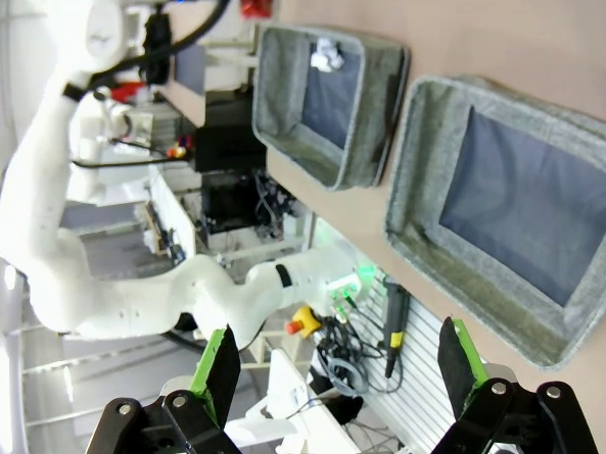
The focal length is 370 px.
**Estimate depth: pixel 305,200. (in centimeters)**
About 77 centimeters from the camera.

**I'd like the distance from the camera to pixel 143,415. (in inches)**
Close to 4 inches.

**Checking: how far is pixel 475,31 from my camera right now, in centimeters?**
Depth: 37 centimeters.

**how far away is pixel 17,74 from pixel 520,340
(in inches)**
Around 231 inches, point to point.

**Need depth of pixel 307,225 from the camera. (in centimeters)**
247 centimeters, roughly.

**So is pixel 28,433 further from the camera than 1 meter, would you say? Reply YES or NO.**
YES

